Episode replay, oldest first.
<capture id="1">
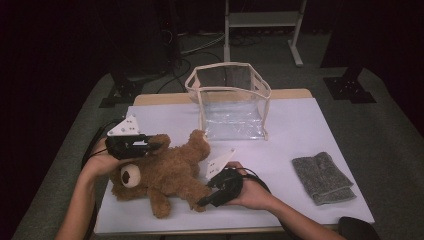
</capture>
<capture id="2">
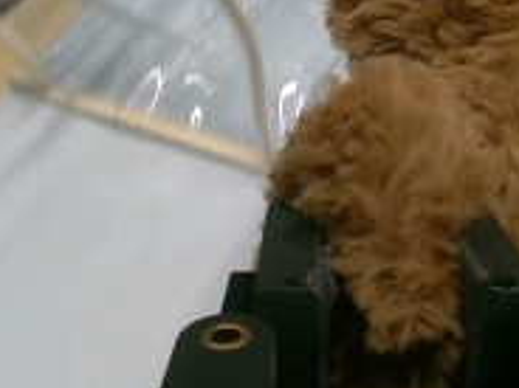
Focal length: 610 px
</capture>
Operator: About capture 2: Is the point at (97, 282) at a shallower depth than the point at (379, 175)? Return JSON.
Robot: {"value": false}
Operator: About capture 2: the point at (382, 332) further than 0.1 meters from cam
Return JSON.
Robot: {"value": false}
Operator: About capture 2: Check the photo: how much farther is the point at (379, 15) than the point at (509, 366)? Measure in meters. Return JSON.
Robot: {"value_m": 0.091}
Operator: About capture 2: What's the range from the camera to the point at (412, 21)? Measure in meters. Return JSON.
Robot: {"value_m": 0.160}
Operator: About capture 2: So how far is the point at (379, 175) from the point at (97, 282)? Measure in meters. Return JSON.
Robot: {"value_m": 0.250}
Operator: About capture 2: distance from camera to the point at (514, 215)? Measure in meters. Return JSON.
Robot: {"value_m": 0.106}
